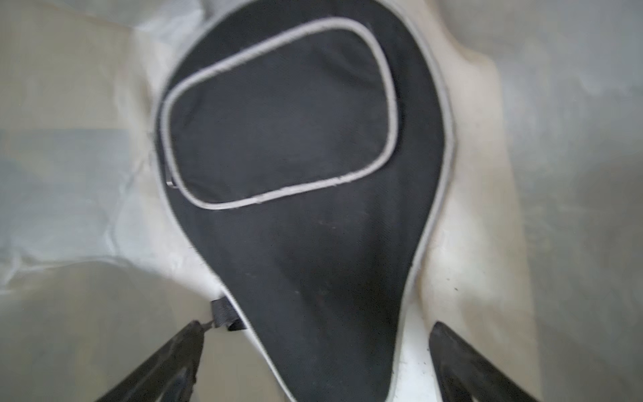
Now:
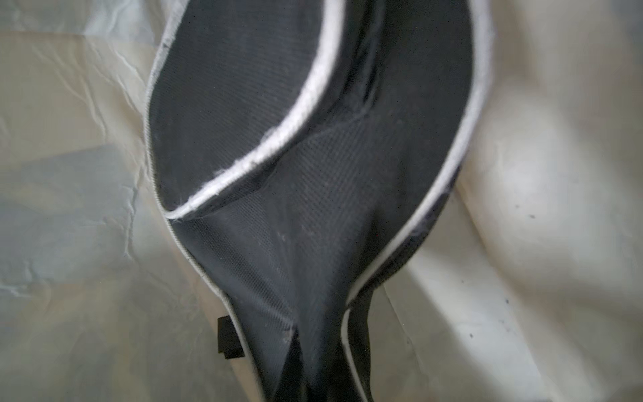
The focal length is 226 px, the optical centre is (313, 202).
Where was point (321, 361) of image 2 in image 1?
moved
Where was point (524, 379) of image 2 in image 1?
hidden
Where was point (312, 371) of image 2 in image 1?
moved
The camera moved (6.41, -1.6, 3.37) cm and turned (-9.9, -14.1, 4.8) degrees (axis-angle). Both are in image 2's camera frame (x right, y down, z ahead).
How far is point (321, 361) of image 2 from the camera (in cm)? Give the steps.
Same point in image 1: it moved, so can't triangulate
Estimated depth ≈ 6.7 cm
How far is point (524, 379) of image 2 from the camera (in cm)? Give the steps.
Same point in image 1: hidden, so can't triangulate
Estimated depth ≈ 15.4 cm
